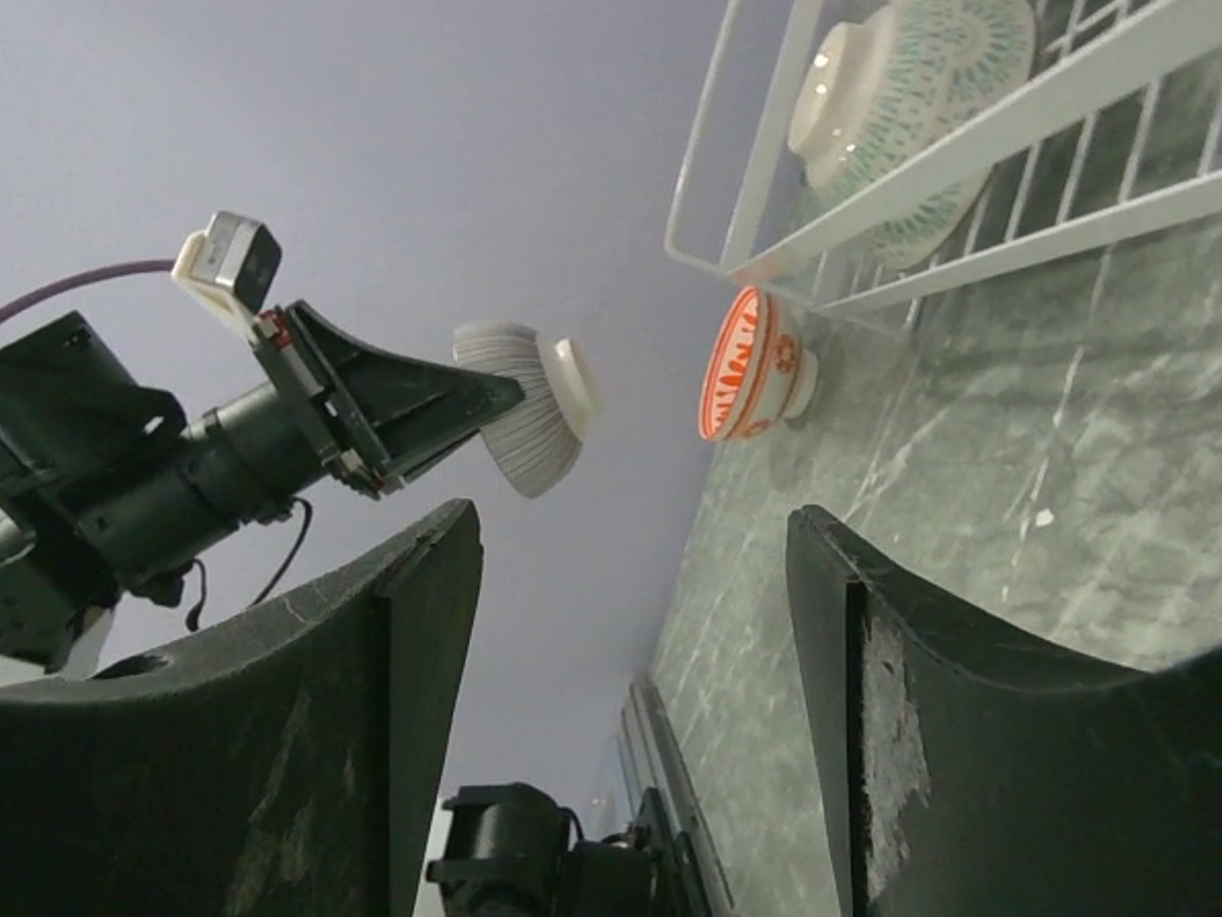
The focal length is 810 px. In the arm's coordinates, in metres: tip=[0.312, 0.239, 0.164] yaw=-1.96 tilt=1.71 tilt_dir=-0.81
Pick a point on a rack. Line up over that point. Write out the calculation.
Rack: pixel (1186, 9)
Where the gripper would land: right of the image
Error right in the image ≈ 0.107 m (measured parallel to the ground, though from here the point appears left of the landing spot)
Error up in the image ≈ 0.009 m
Image right, in the arm's axes = (cos(yaw), sin(yaw)) = (cos(-1.96), sin(-1.96)) = (-0.379, -0.925)
Image up, in the arm's axes = (-sin(yaw), cos(yaw)) = (0.925, -0.379)
Move = error right × image right + error up × image up = 0.107 × (-0.379, -0.925) + 0.009 × (0.925, -0.379) = (-0.032, -0.102) m
Target = tip + move = (0.312, 0.239) + (-0.032, -0.102) = (0.280, 0.137) m
Distance to move = √((-0.032)² + (-0.102)²) = 0.107 m
Already lined up (within 0.02 m)? 0.107 ≥ 0.02, so no
